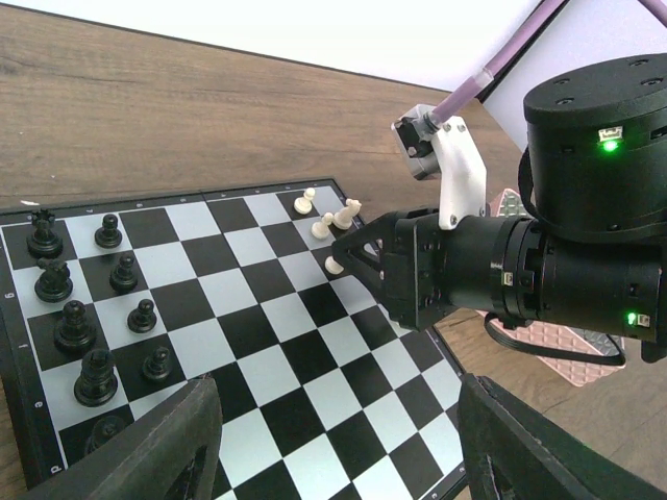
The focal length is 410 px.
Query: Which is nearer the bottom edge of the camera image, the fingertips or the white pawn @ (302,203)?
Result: the fingertips
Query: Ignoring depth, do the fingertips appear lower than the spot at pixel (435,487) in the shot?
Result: no
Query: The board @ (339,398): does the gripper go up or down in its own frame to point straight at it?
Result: down
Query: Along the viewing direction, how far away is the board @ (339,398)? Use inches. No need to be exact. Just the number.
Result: 11
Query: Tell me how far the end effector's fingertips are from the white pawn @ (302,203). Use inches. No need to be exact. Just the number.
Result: 11
